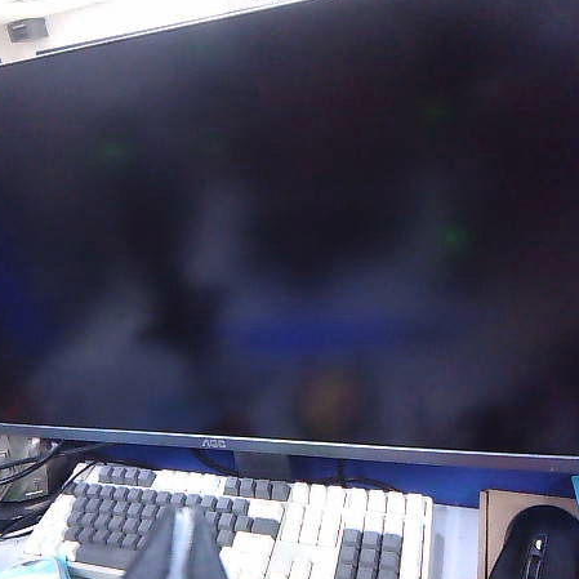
**Question:** How far ahead along the tool axis is the monitor at (243, 231) from the TCP (inches)? Roughly is fine.
**Answer:** 13 inches

